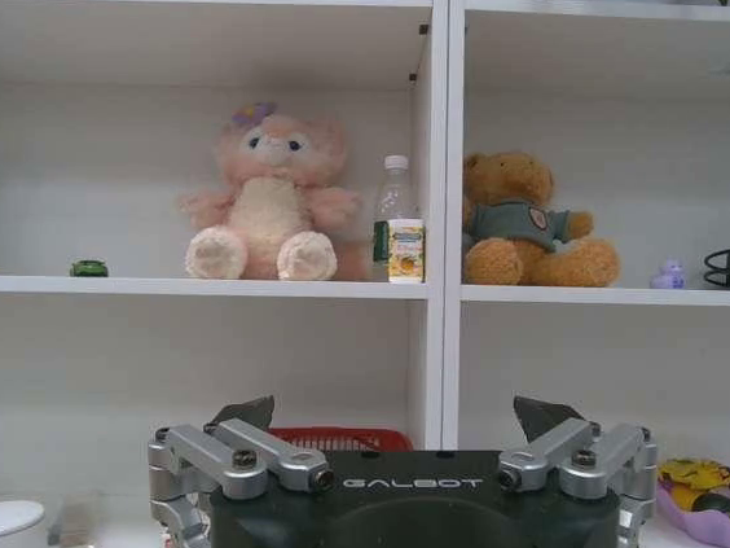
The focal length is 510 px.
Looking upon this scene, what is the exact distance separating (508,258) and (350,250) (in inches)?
10.03

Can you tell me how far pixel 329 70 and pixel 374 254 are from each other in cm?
29.6

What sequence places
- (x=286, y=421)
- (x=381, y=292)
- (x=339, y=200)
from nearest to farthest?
(x=381, y=292), (x=339, y=200), (x=286, y=421)

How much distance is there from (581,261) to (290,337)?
45.2cm

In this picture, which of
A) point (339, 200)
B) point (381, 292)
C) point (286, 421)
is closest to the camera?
point (381, 292)

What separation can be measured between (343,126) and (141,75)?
324mm

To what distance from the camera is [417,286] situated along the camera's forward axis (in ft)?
1.94

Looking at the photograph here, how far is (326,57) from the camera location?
28.88 inches

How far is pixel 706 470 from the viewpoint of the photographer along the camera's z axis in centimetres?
72.6

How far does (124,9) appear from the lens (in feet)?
2.03

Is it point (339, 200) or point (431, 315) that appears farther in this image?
point (339, 200)

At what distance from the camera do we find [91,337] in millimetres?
822

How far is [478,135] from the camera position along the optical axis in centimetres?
83.9

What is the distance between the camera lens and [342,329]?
0.83 meters

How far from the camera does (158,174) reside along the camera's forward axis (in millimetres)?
835

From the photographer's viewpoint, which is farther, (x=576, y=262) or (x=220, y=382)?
(x=220, y=382)

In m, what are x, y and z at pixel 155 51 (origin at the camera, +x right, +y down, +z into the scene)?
(-0.293, -0.312, 0.721)

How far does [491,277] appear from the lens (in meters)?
0.61

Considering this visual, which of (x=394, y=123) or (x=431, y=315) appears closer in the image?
(x=431, y=315)

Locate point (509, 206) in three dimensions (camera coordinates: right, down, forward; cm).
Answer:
(20.5, -9.5, 72.4)

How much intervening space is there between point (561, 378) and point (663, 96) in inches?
19.35

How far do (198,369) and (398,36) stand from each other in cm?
58.1

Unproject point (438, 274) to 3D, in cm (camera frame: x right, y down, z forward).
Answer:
(8.5, 0.0, 59.4)
